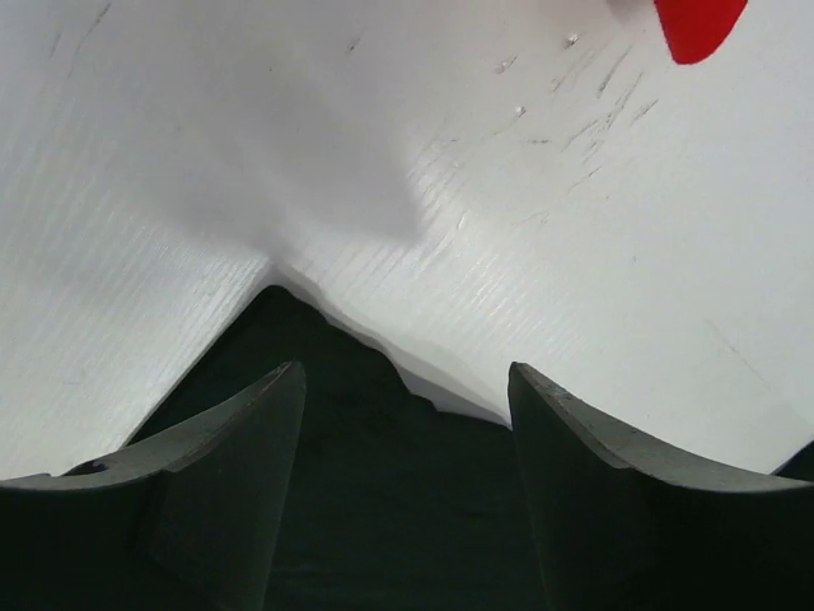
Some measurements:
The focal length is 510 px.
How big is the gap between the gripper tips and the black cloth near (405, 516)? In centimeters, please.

The black cloth near (405, 516) is 13.5 cm away.

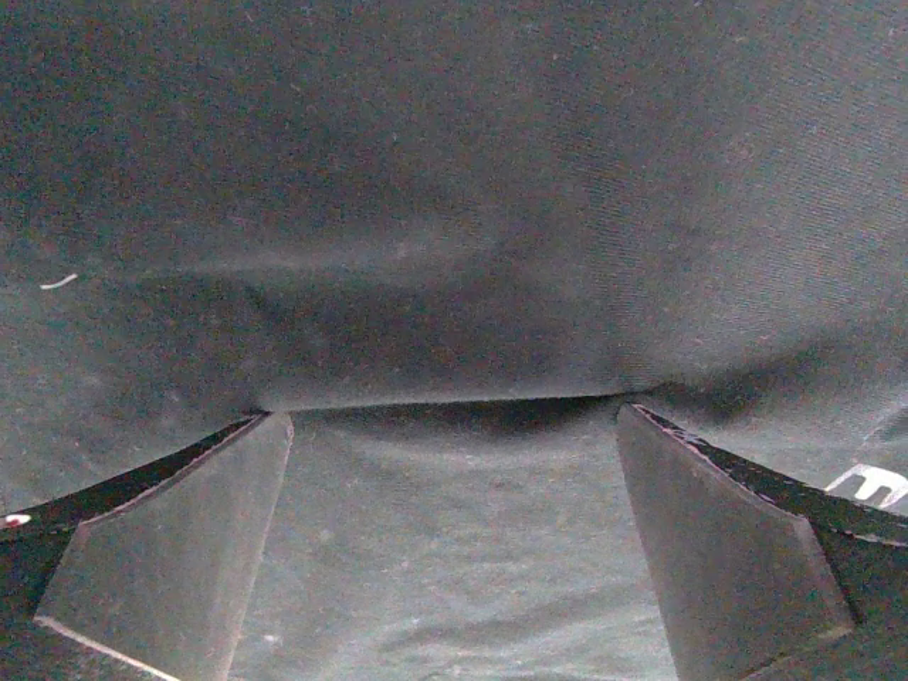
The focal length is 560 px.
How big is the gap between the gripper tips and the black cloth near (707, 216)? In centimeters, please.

The black cloth near (707, 216) is 7.8 cm away.

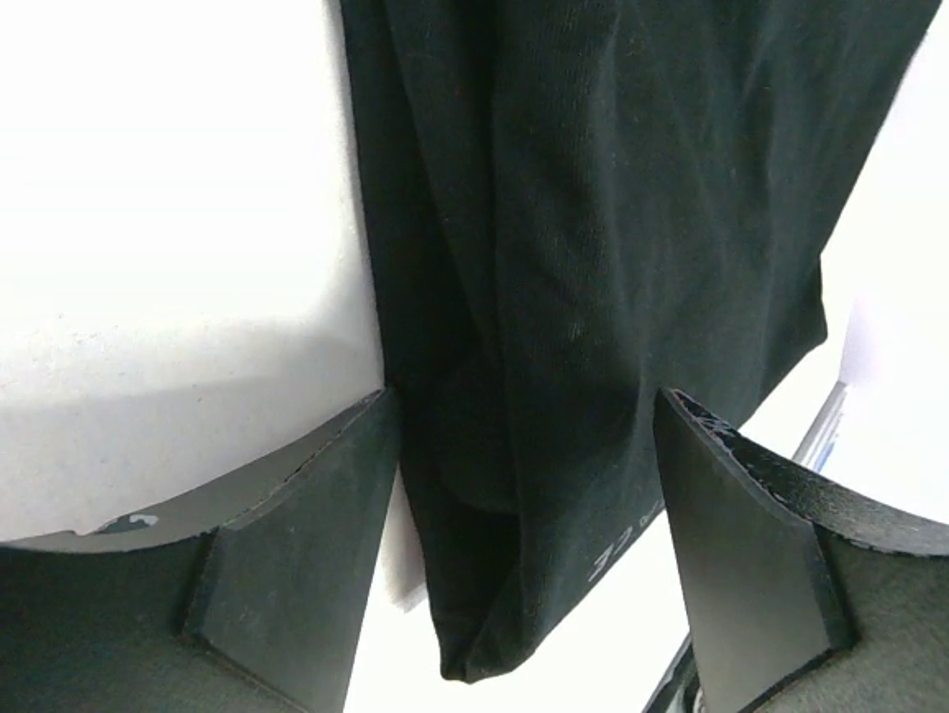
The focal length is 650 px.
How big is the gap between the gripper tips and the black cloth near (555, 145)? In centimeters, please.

The black cloth near (555, 145) is 6.1 cm away.

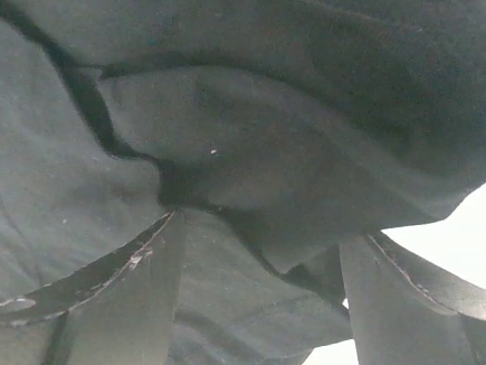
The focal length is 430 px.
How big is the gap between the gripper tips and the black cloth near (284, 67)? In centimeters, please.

The black cloth near (284, 67) is 5.2 cm away.

